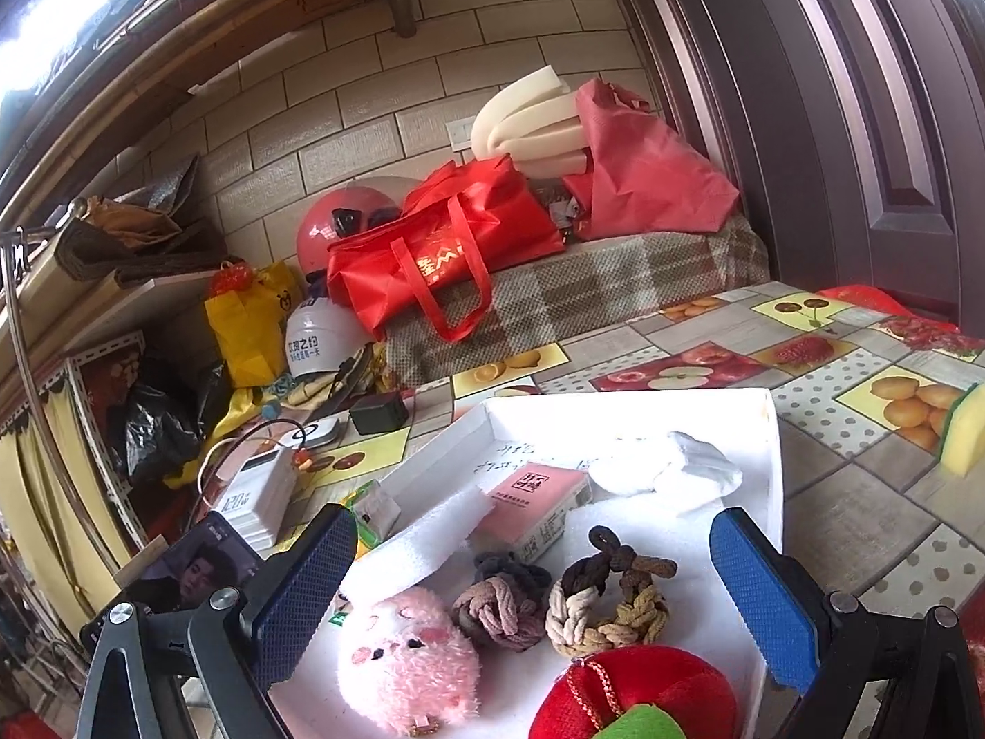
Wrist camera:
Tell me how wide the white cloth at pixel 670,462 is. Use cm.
3.5 cm wide.
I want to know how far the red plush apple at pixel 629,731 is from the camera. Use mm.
Its depth is about 85 mm.
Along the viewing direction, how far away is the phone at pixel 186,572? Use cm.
That's 19.8 cm.
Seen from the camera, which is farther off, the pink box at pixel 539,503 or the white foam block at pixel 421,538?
The pink box is deeper.
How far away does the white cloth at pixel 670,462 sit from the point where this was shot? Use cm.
About 20.6 cm.
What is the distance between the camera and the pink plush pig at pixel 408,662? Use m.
The depth is 0.137 m.
